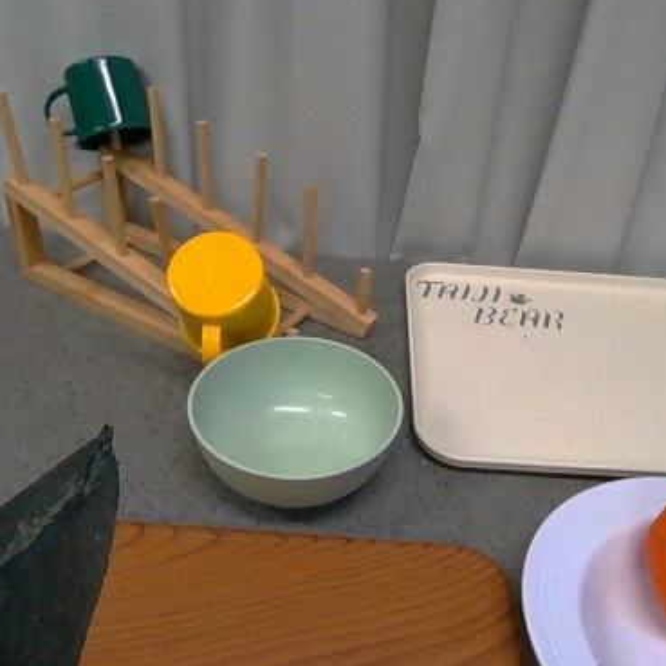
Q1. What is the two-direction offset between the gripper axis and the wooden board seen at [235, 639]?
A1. 6.7 cm left, 25.4 cm down.

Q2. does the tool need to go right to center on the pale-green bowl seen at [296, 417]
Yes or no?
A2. No.

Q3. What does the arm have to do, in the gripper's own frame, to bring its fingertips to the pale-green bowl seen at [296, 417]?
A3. 4.5 cm left, 24.4 cm down, 33.9 cm forward.

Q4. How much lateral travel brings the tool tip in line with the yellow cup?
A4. 9.2 cm left.

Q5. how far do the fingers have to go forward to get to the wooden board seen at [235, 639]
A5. 16.2 cm.

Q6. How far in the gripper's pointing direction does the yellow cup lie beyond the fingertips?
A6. 36.1 cm.

